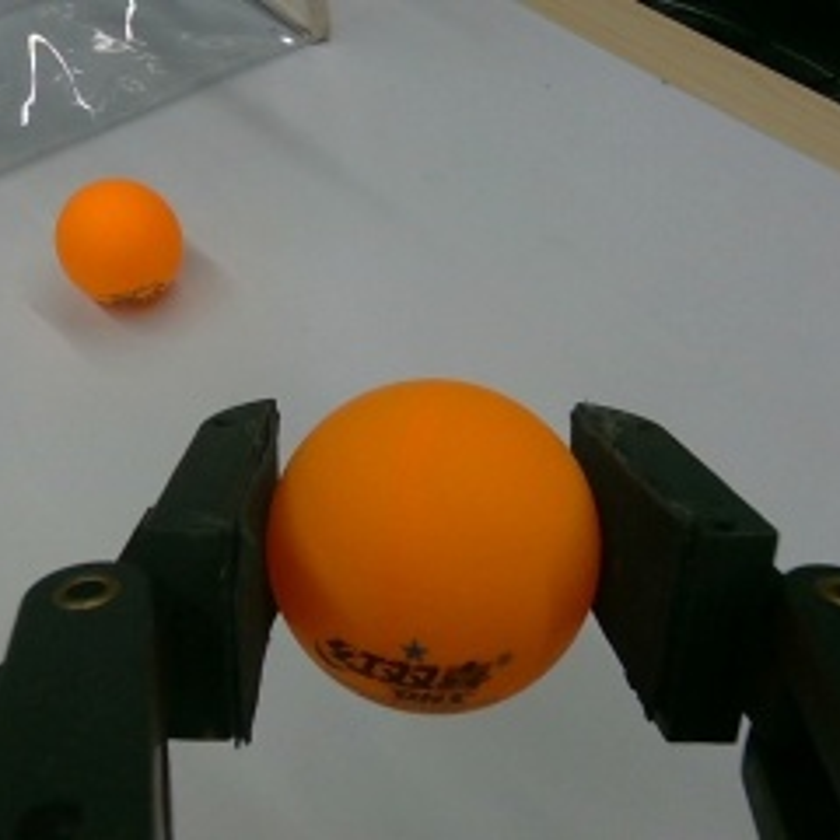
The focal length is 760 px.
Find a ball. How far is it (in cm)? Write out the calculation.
Pixel: (120, 236)
Edges: (57, 241), (180, 241)
Span in the image = 180 − 57 = 123 px
Physical span ≈ 3.8 cm
Depth = focal length × physical span / span in the image = 760 × 3.8 / 123 = 23.5 cm
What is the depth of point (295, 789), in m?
0.179
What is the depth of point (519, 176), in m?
0.313
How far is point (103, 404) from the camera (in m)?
0.236
